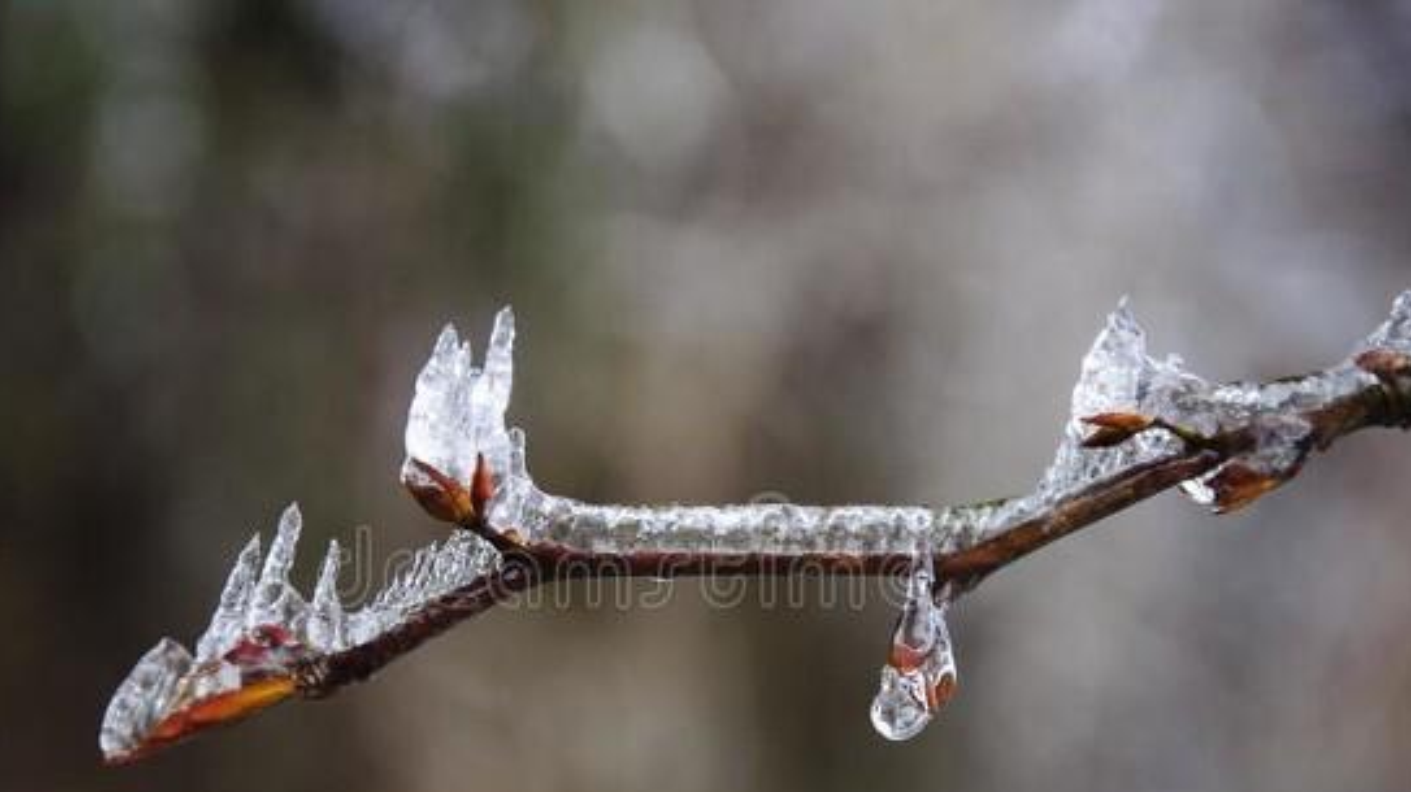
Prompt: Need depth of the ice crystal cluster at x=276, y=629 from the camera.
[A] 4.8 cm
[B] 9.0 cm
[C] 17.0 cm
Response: C

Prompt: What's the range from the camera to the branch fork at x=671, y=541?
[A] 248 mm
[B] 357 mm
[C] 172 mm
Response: C

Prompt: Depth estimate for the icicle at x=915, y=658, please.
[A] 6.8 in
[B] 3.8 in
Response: A

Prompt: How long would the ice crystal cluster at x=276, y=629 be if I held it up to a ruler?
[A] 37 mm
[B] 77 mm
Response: A

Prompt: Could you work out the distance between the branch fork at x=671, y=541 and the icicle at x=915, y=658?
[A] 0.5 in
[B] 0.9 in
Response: B

